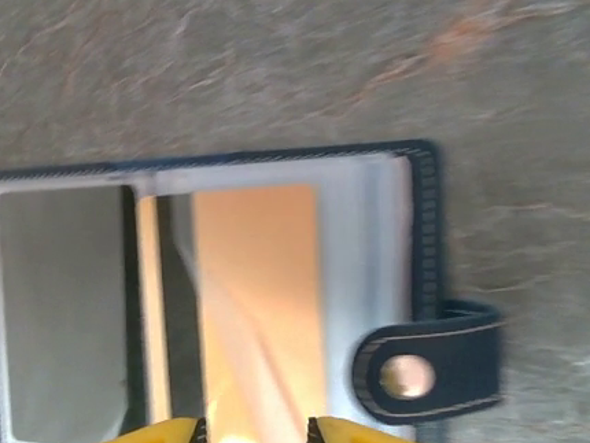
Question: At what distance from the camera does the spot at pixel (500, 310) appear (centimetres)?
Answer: 13.8 centimetres

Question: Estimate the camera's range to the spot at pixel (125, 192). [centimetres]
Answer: 17.1 centimetres

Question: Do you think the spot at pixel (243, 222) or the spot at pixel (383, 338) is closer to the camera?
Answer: The spot at pixel (383, 338)

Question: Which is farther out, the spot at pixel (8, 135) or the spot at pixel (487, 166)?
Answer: The spot at pixel (8, 135)

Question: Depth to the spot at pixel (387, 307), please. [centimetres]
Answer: 13.8 centimetres

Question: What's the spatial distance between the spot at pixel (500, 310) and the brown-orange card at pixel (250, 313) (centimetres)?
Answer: 6.5 centimetres

